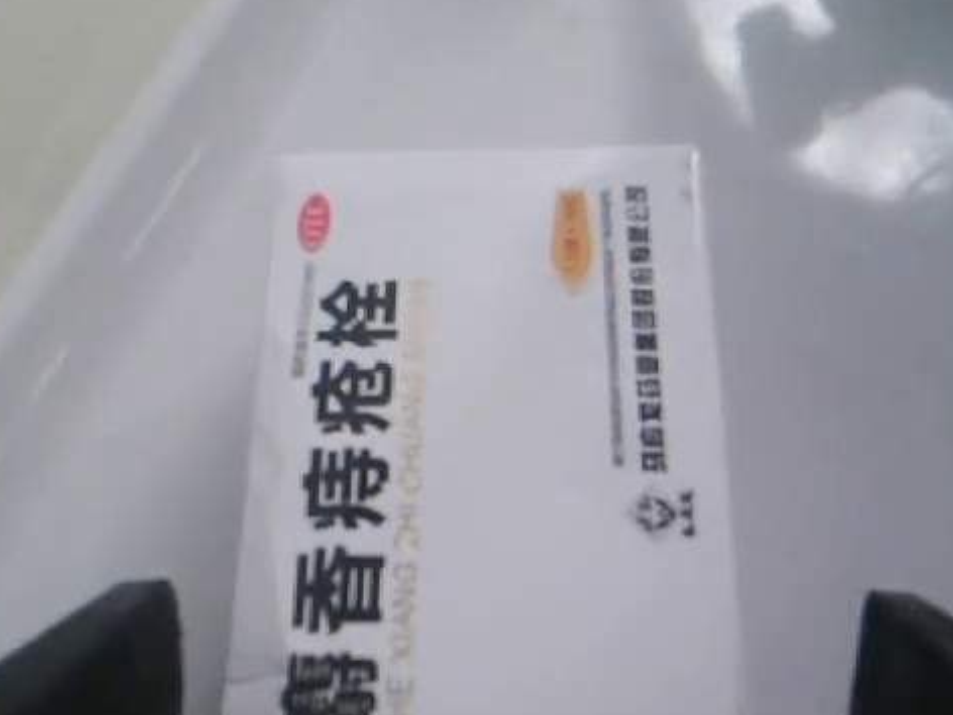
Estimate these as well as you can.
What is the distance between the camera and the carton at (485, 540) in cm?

12

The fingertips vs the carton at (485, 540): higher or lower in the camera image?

lower

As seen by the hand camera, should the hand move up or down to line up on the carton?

up

